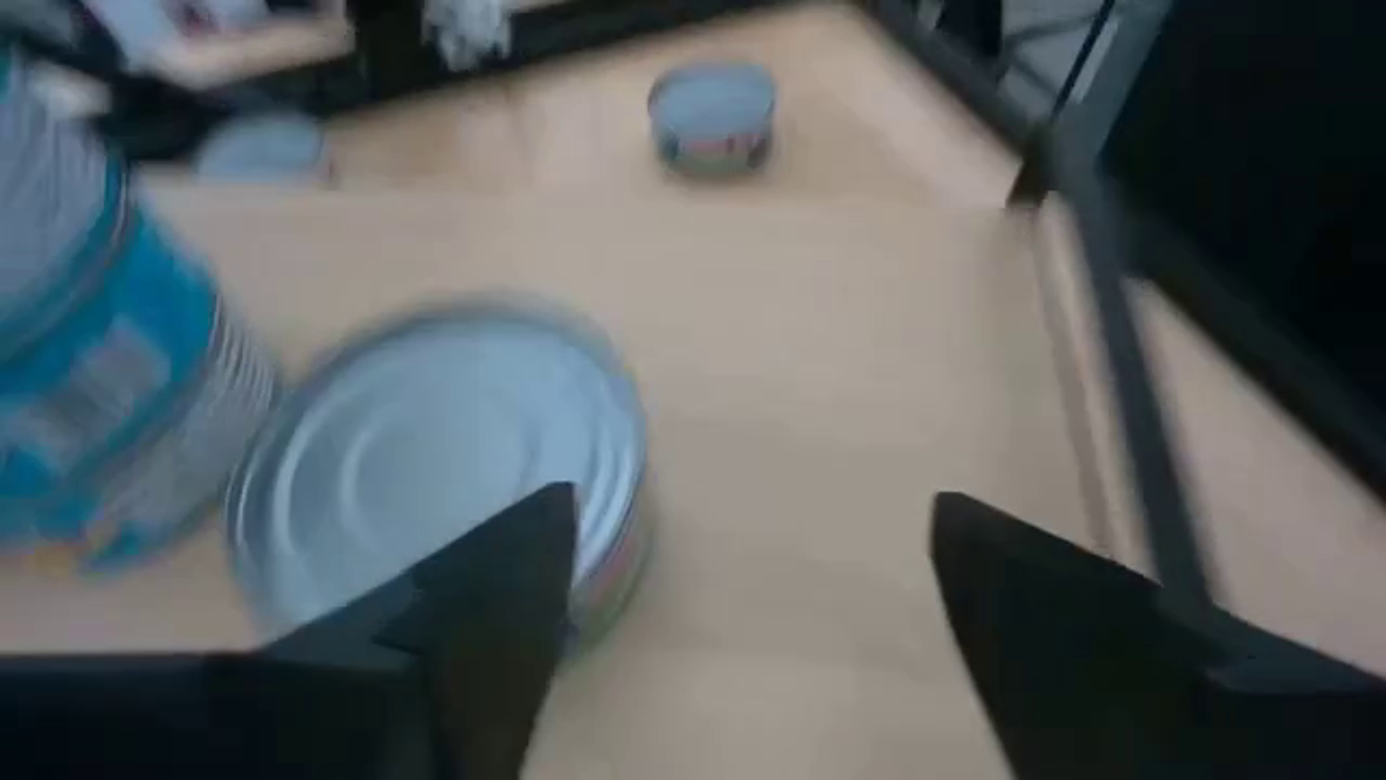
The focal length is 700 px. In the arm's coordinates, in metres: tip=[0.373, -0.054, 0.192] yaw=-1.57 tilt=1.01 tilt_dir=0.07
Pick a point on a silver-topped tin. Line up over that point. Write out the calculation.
Silver-topped tin: at (434, 488)
Going straight down, the gripper lands at: (772, 625)
Gap right in the picture: about -0.064 m
Gap up in the picture: about 0.016 m
Picture right, in the arm's axes = (cos(yaw), sin(yaw)) = (cos(-1.57), sin(-1.57)) = (0.001, -1.000)
Picture up, in the arm's axes = (-sin(yaw), cos(yaw)) = (1.000, 0.001)
Move = gap right * picture right + gap up * picture up = -0.064 * (0.001, -1.000) + 0.016 * (1.000, 0.001) = (0.016, 0.064) m
Target = tip + move = (0.373, -0.054) + (0.016, 0.064) = (0.389, 0.010) m
Length of the move = sqrt(0.016^2 + 0.064^2) = 0.066 m
Lined up before moving (within 0.02 m)? 0.066 >= 0.02, so no
